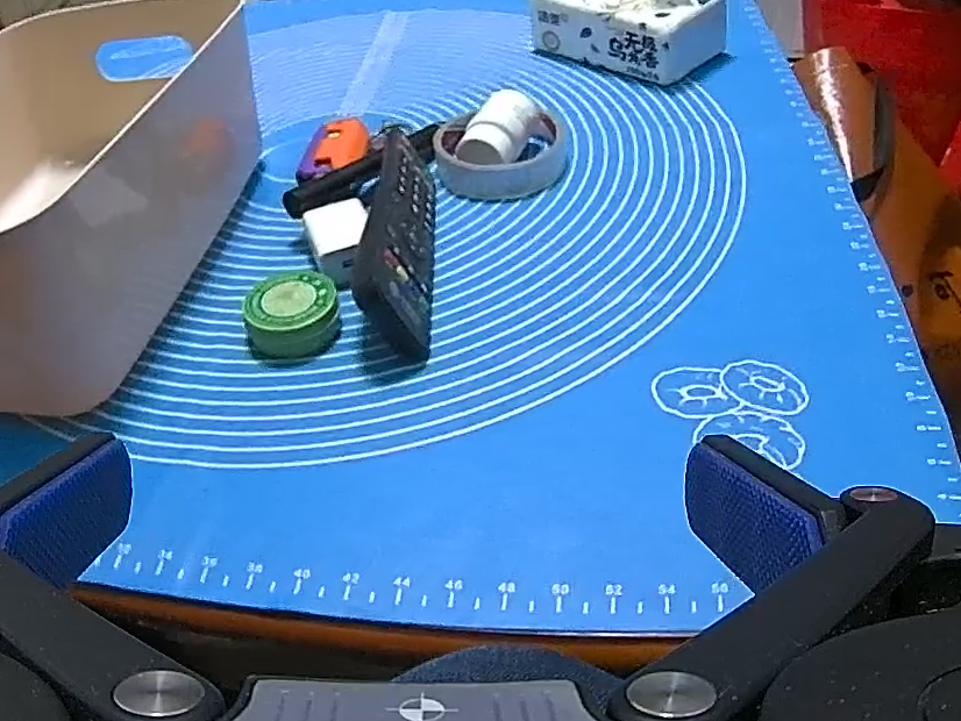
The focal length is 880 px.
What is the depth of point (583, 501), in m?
0.330
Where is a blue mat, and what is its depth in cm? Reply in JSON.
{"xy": [660, 311], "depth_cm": 41.8}
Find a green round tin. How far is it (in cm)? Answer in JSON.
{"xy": [290, 316], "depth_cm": 42.1}
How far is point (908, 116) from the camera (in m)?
1.079
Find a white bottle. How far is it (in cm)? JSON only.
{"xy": [493, 128], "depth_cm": 52.6}
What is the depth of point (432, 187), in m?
0.515
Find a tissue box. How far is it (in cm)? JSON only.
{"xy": [631, 35], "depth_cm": 61.3}
